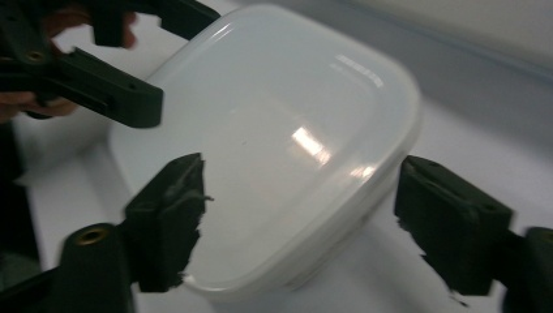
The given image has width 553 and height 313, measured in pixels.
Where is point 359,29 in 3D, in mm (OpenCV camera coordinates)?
(62, -95, 212)

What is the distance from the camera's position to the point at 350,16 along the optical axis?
0.221m

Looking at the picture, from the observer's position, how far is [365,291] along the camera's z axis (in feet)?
0.434

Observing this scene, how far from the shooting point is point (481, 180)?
0.139 meters

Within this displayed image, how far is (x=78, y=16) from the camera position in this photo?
17.3cm

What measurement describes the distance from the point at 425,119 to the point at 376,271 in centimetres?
9.0

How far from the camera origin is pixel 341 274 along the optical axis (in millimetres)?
139

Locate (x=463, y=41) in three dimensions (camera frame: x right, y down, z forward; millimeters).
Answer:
(114, -70, 172)

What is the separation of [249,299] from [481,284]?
0.361 feet

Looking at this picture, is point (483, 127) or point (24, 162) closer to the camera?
point (483, 127)

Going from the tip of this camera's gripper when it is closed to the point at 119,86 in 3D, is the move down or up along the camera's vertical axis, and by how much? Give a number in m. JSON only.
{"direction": "up", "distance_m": 0.034}

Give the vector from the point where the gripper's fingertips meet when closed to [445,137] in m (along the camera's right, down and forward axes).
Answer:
(0.084, -0.017, 0.042)

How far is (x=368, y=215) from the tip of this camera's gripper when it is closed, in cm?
5.8

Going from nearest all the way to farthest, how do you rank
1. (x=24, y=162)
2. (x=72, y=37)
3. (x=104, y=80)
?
(x=104, y=80) < (x=24, y=162) < (x=72, y=37)

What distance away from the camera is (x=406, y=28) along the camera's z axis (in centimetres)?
19.8

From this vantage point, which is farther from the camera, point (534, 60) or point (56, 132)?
point (56, 132)

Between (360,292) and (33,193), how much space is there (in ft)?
0.871

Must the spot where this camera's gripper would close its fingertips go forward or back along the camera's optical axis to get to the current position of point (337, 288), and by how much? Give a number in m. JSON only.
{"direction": "forward", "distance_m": 0.024}

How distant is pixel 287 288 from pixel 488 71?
0.168 meters

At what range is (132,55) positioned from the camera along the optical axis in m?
0.292

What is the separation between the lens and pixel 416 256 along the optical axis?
0.133m

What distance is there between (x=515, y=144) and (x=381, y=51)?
9.8cm

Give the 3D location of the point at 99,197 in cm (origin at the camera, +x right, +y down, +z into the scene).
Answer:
(-13.3, 3.1, 21.2)

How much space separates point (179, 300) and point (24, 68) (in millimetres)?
132

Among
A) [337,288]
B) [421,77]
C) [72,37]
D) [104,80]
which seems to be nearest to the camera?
[104,80]

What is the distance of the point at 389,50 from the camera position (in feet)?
0.637

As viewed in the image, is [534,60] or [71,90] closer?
[71,90]
